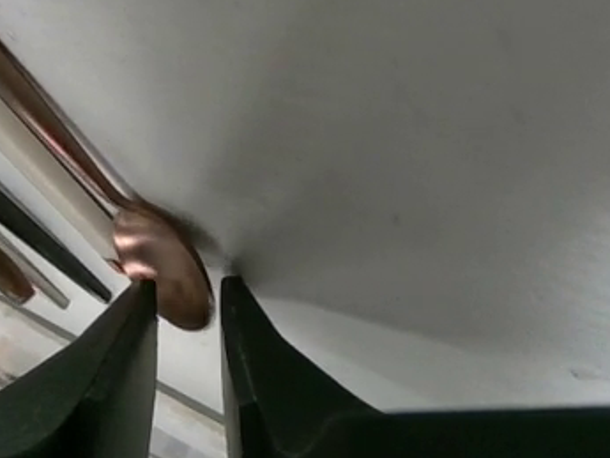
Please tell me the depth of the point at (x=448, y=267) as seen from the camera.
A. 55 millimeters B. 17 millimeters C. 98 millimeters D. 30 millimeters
C. 98 millimeters
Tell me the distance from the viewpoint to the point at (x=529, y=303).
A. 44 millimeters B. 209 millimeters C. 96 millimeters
C. 96 millimeters
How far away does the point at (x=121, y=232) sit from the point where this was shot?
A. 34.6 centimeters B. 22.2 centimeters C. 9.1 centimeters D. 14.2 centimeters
D. 14.2 centimeters
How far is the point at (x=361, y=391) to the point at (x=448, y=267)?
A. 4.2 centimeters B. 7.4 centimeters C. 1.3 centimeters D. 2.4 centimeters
B. 7.4 centimeters
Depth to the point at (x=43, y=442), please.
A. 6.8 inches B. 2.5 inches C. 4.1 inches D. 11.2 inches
B. 2.5 inches
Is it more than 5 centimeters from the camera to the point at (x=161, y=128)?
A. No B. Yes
B. Yes
